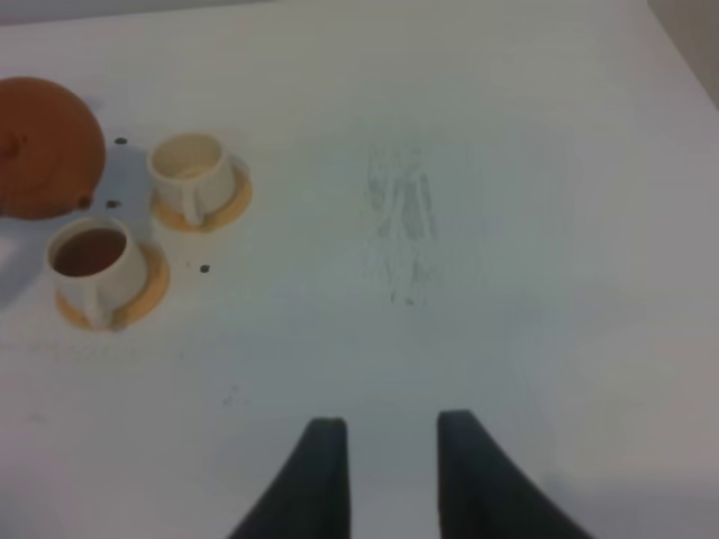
Out of pixel (x=315, y=235) and pixel (x=6, y=74), which one is the farther away?
(a) pixel (x=6, y=74)
(b) pixel (x=315, y=235)
a
Out of pixel (x=175, y=258) and pixel (x=181, y=122), which one is the farther away?
(a) pixel (x=181, y=122)
(b) pixel (x=175, y=258)
a
Out of pixel (x=640, y=188) and pixel (x=81, y=412), which one is the farther away?
(a) pixel (x=640, y=188)
(b) pixel (x=81, y=412)
a
Give me the depth of pixel (x=6, y=419).
(a) 7.0 centimetres
(b) 12.0 centimetres
(c) 20.7 centimetres
(d) 35.8 centimetres
d
Estimate the real-world distance between pixel (x=181, y=122) and pixel (x=315, y=235).
(a) 45.4 centimetres
(b) 26.6 centimetres
(c) 15.5 centimetres
(d) 9.1 centimetres
c
